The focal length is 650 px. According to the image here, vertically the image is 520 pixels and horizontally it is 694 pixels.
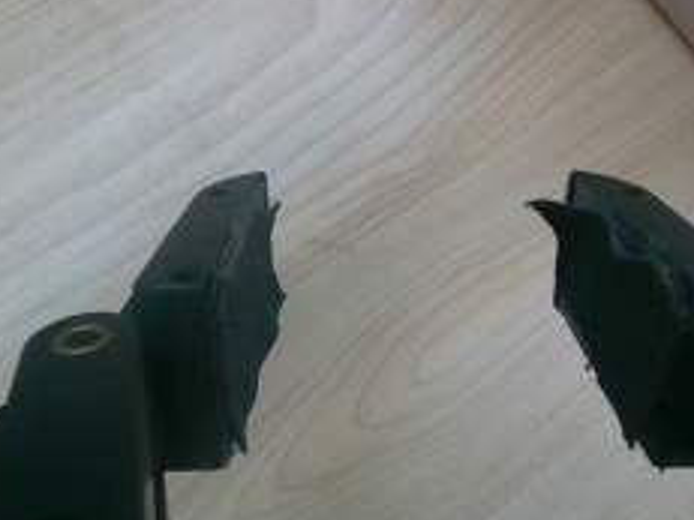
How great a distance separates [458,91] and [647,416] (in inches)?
6.31

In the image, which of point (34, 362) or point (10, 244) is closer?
point (34, 362)

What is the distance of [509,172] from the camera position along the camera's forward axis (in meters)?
0.220

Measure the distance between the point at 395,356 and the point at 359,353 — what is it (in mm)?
12

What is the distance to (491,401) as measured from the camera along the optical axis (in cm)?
20.7

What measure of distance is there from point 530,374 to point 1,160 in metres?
0.184

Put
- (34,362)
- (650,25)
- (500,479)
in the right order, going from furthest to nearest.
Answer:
(650,25)
(500,479)
(34,362)

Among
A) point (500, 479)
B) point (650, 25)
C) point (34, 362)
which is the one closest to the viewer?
point (34, 362)

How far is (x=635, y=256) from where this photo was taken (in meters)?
0.089

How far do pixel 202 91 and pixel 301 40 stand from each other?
0.126ft

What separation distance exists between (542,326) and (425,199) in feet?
0.185

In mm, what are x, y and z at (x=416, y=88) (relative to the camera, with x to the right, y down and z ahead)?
(24, -59, 224)

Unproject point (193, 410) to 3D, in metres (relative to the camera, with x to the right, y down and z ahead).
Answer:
(-0.019, 0.019, 0.085)

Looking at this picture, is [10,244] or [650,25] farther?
[650,25]

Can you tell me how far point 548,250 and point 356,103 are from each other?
82mm

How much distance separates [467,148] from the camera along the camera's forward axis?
22.1cm

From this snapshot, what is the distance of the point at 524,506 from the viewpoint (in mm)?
203

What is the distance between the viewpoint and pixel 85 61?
0.220 m

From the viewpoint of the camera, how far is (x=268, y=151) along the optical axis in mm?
218

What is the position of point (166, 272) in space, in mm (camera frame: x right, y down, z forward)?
(-23, 1, 84)

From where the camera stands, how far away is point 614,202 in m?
0.100

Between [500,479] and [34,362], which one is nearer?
[34,362]

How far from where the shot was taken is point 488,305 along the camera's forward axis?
212mm
